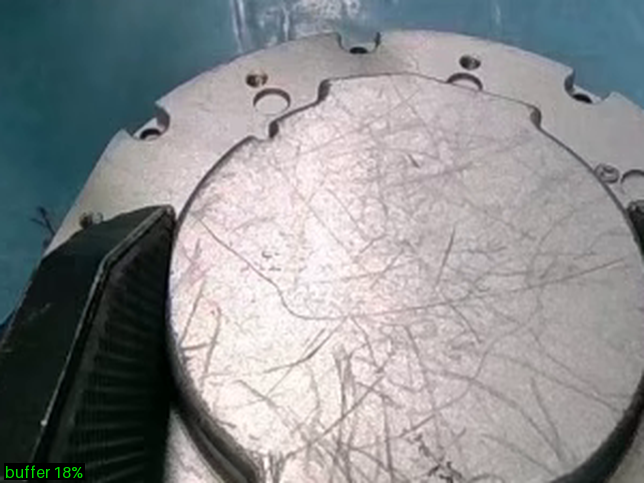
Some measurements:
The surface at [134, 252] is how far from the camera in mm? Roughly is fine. About 87 millimeters from the camera.
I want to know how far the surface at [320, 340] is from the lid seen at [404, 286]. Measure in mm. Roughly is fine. Looks like 11 millimeters.
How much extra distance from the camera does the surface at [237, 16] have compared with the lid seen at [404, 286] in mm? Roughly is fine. 93 millimeters.
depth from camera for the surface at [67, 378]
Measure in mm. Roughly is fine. Depth: 69 millimeters.
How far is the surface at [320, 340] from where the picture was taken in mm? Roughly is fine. The surface at [320, 340] sits about 87 millimeters away.
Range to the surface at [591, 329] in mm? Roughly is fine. Approximately 87 millimeters.
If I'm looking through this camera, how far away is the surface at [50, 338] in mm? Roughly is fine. 73 millimeters, roughly.
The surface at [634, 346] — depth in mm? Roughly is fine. Close to 87 millimeters.
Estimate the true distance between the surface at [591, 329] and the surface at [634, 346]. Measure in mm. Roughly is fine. About 4 millimeters, straight-line.
